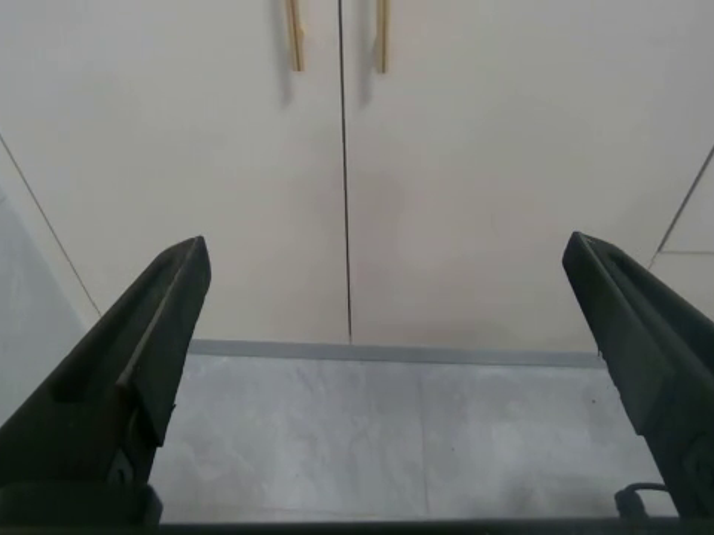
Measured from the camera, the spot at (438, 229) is 24.2 inches away.
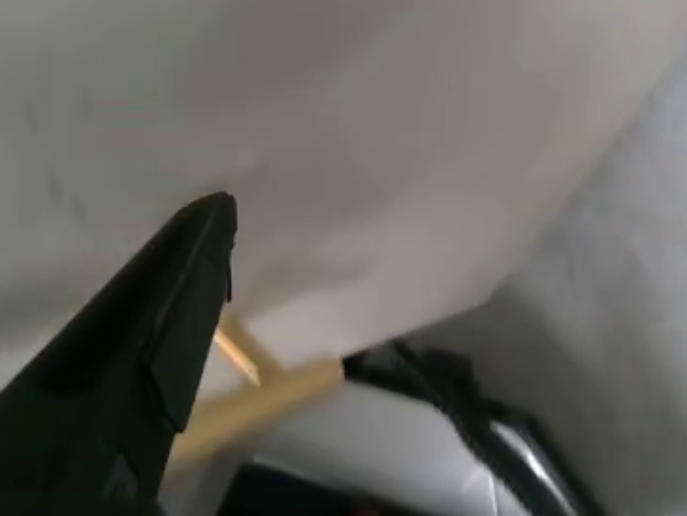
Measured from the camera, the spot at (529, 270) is 28.1 inches away.
